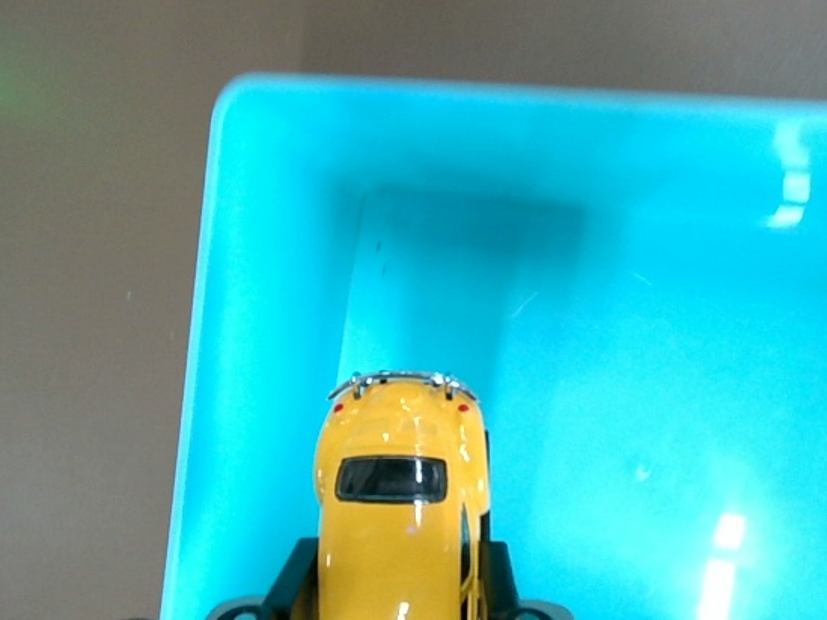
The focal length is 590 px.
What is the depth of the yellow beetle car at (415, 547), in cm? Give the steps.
Actual span ≈ 3.9 cm
Opposite edges: (320, 547), (478, 547)
Apparent span = 478 - 320 = 158 px
Depth = focal length * actual span / apparent span = 590 * 3.9 / 158 = 14.6 cm
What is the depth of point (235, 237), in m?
0.206
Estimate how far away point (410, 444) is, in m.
0.141
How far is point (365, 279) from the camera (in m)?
0.287
